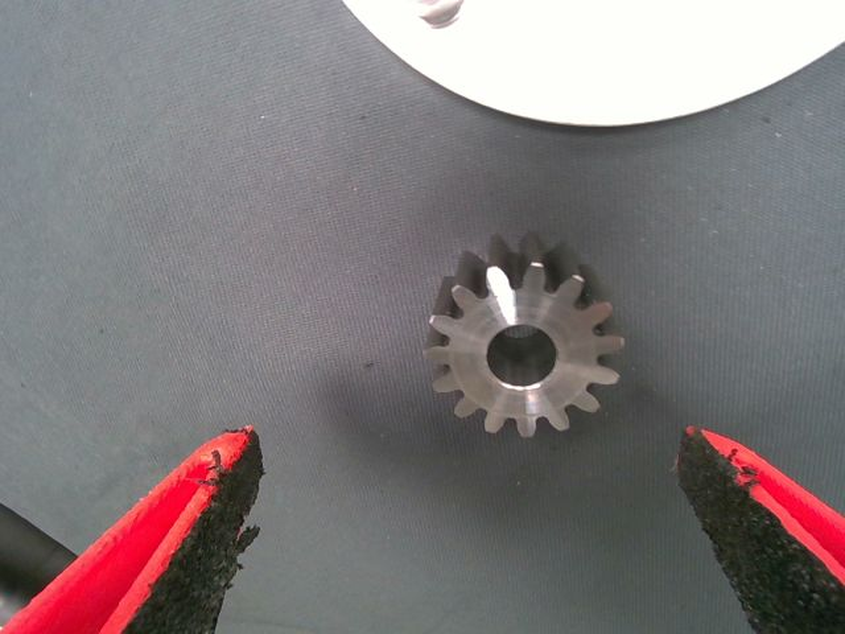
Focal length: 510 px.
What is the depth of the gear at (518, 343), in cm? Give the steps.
Physical size ~ 4.1 cm
Opposite edges: (458, 271), (570, 404)
Apparent size = sqrt((570 - 458)**2 + (404 - 271)**2) = 174 px
Distance = focal length * physical size / apparent size = 510 * 4.1 / 174 = 12.0 cm
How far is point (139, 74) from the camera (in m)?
0.12
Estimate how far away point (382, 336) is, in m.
0.14
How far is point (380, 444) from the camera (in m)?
0.15
